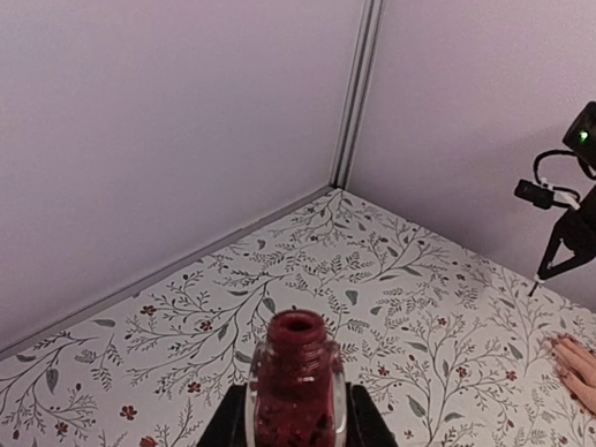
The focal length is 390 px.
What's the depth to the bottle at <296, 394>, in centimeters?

7.6cm

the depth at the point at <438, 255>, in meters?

0.661m

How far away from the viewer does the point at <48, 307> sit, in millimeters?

406mm

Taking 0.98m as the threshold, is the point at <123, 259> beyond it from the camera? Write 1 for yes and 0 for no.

0

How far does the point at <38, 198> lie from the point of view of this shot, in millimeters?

346mm

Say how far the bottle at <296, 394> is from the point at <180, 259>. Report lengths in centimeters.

51.8cm

